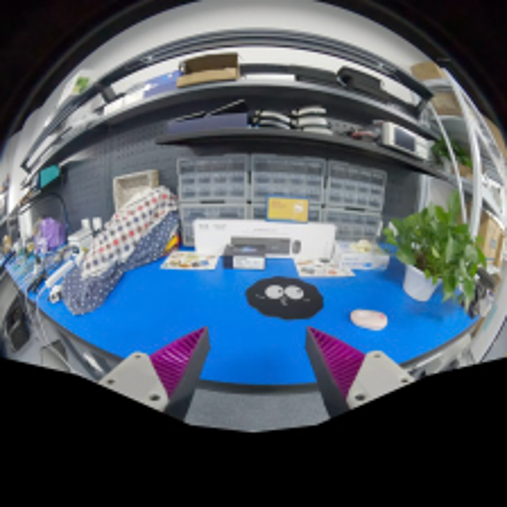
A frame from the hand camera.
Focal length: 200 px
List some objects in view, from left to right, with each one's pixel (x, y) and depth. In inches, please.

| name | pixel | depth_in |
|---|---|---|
| polka dot cloth | [127, 227] | 24.6 |
| clear plastic container | [188, 213] | 30.6 |
| clear plastic container | [209, 177] | 28.2 |
| small black box | [238, 256] | 26.1 |
| clear plastic container | [256, 211] | 29.8 |
| clear plastic container | [270, 175] | 27.5 |
| yellow box | [279, 209] | 26.9 |
| clear plastic container | [349, 184] | 27.1 |
| clear plastic container | [351, 225] | 29.9 |
| pink computer mouse | [374, 320] | 15.5 |

